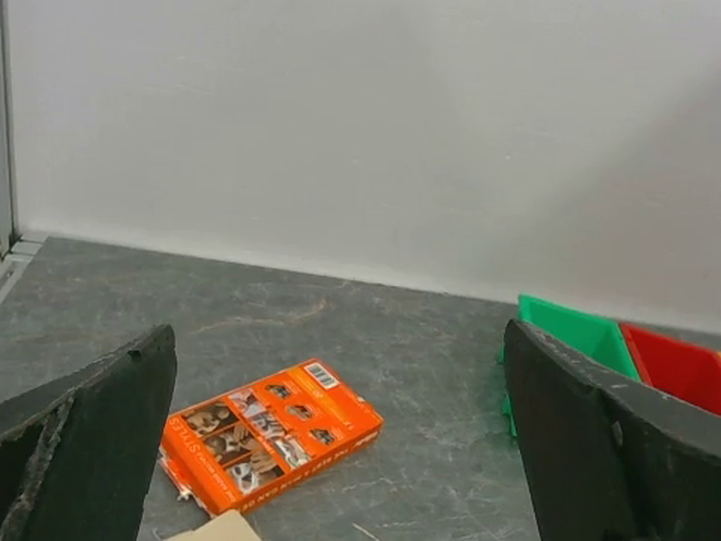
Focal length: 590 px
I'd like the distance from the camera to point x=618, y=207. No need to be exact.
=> 82 centimeters
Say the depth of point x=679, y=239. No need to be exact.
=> 86 centimeters
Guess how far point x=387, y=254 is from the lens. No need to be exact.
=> 81 centimeters
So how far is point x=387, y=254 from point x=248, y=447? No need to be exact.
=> 40 centimeters
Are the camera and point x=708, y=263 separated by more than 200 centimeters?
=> no
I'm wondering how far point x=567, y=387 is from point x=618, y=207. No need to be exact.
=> 78 centimeters
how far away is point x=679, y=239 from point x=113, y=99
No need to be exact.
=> 79 centimeters
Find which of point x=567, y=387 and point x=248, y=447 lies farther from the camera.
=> point x=248, y=447
